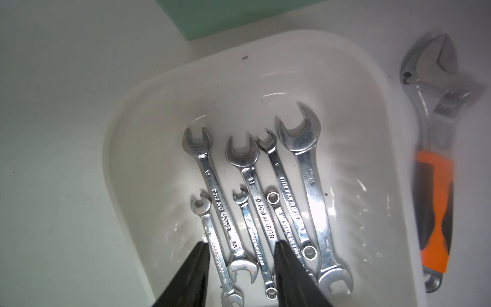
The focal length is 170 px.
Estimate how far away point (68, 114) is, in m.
0.17
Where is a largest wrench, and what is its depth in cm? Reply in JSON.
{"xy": [300, 143], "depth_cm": 15.0}
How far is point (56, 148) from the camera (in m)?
0.17
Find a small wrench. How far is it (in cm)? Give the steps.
Location: (268, 145)
Endpoints: (267, 139), (312, 260)
Size in the image = sqrt((312 - 267)^2 + (260 - 139)^2) = 129 px
Actual size: about 11.8 cm
Distance = focal length * actual size / size in the image = 170 * 11.8 / 129 = 15.6 cm
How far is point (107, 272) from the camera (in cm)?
19.0
